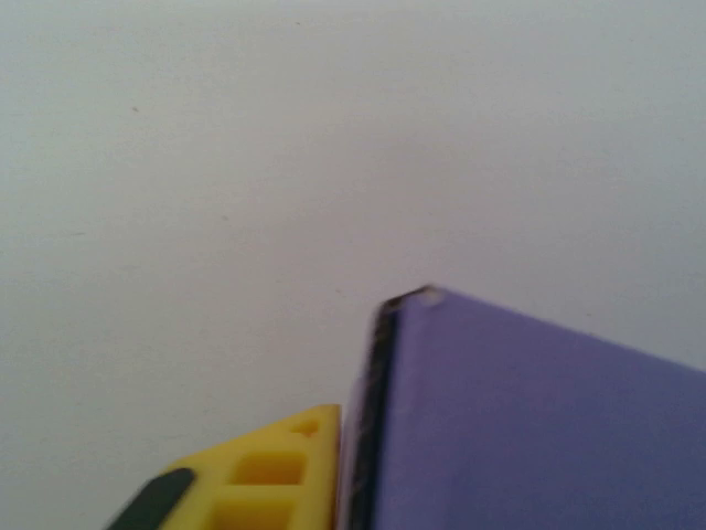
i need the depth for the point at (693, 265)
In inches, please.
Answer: 6.3 in.
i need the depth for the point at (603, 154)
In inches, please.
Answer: 6.9 in.
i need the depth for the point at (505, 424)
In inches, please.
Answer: 4.8 in.
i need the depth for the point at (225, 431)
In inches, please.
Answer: 5.1 in.
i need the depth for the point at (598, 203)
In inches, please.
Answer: 6.5 in.
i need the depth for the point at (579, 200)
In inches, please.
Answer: 6.5 in.
